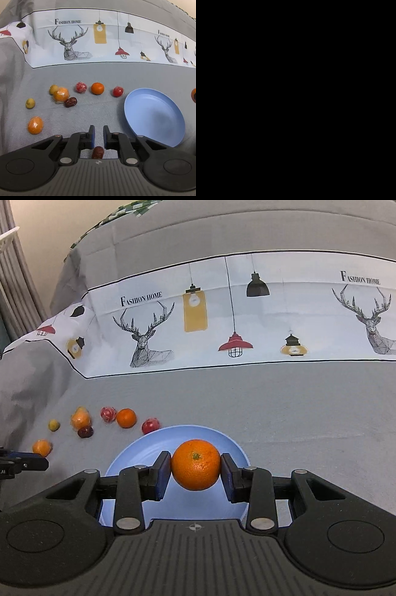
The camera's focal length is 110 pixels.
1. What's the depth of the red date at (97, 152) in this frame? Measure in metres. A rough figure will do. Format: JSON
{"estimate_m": 0.20}
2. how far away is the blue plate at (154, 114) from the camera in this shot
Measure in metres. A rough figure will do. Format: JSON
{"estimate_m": 0.29}
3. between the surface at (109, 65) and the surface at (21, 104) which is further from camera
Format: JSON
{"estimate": "surface at (109, 65)"}
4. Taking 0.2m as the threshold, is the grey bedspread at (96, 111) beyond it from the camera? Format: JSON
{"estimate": true}
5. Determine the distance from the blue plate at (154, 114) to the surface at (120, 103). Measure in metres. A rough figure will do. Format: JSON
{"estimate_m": 0.11}
